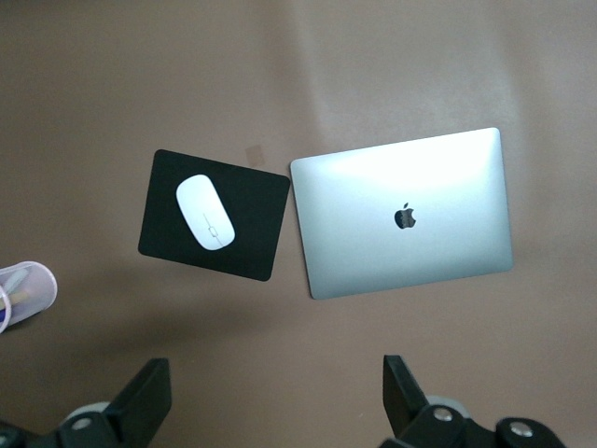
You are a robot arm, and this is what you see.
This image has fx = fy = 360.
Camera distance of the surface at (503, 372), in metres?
0.554m
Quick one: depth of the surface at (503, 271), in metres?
0.535m
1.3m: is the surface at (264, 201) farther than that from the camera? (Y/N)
N
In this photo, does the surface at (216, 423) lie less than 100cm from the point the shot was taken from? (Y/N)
Y
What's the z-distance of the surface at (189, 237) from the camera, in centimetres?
54.2cm
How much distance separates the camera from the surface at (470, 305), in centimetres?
54.4cm
